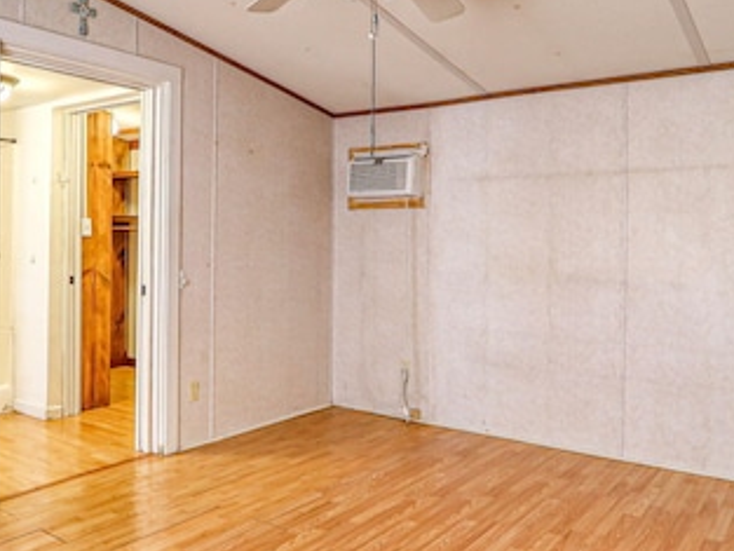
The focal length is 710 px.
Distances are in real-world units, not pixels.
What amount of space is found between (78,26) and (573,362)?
3.47m

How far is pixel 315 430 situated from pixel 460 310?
1283 millimetres

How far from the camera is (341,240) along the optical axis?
547 cm

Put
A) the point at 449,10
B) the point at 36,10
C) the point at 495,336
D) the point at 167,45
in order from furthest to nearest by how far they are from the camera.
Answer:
the point at 495,336
the point at 167,45
the point at 36,10
the point at 449,10

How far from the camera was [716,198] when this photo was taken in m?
4.10

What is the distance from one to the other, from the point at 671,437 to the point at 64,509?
331 centimetres

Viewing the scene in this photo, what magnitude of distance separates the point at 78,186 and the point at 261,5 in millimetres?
3010

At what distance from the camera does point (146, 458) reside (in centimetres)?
411

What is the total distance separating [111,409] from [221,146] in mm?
2237

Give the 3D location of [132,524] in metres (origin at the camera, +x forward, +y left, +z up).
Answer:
(3.19, 1.07, -1.12)

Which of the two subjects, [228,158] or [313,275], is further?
[313,275]

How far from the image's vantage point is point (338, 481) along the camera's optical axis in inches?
152

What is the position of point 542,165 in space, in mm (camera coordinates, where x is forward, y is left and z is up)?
(4595, -1102, 713)

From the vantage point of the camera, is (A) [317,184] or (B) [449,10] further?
(A) [317,184]

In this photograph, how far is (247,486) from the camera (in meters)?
3.72

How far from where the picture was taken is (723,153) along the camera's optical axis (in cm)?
407

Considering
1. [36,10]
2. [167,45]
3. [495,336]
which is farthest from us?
[495,336]

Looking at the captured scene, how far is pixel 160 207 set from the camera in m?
4.06

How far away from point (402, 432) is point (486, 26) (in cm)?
267

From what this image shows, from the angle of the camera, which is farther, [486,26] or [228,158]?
[228,158]

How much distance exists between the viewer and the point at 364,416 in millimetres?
5273

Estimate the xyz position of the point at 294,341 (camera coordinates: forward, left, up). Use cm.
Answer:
(515, 54, -47)

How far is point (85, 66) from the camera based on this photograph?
140 inches
